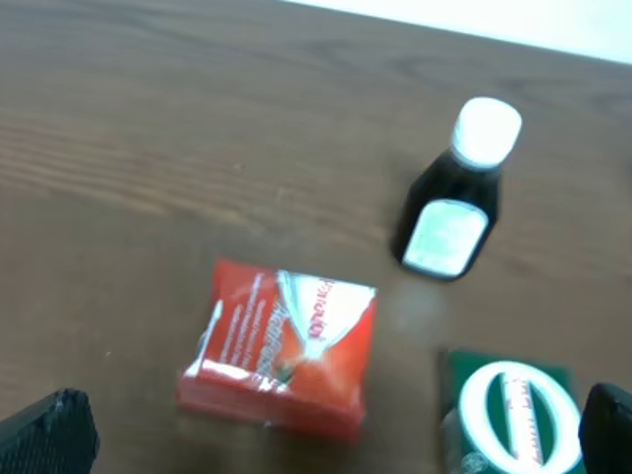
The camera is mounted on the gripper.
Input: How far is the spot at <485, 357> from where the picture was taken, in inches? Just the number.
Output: 10.2
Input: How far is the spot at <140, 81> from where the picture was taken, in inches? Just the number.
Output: 16.7
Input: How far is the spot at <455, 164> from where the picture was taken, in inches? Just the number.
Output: 10.4
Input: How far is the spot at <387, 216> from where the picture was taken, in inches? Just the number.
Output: 14.0
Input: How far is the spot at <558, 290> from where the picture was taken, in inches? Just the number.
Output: 13.0
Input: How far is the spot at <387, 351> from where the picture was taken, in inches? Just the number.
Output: 11.1
